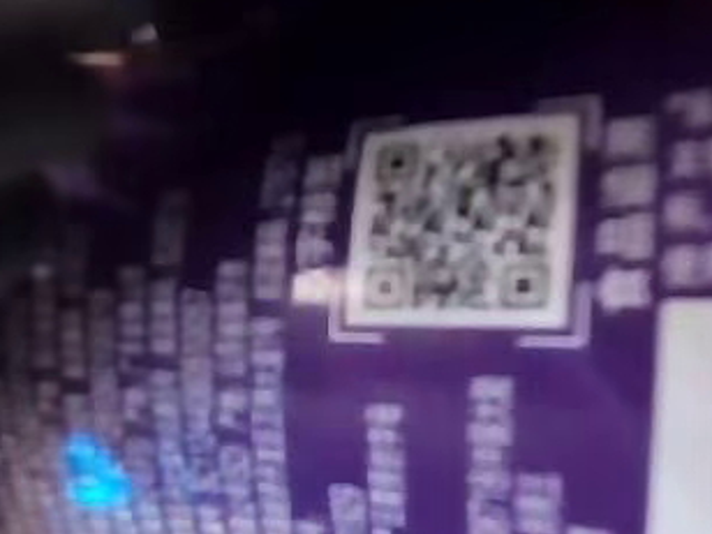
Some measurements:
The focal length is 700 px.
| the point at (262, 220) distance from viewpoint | 6 centimeters. |
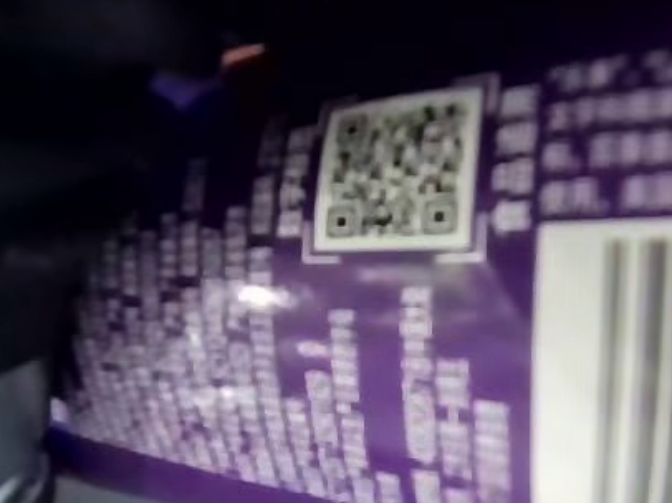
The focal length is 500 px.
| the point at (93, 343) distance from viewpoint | 7 centimeters. |
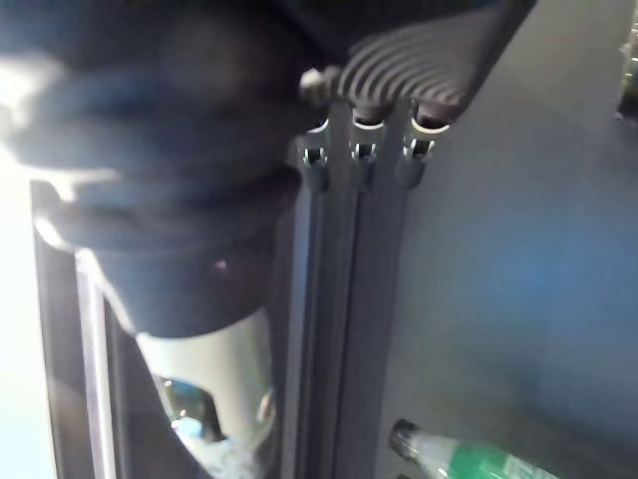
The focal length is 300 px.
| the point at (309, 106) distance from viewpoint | 6 centimeters. |
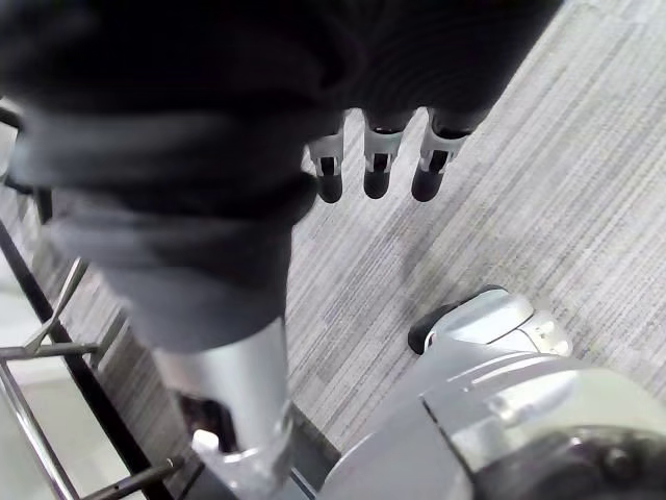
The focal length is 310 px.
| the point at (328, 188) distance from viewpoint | 20 centimeters. |
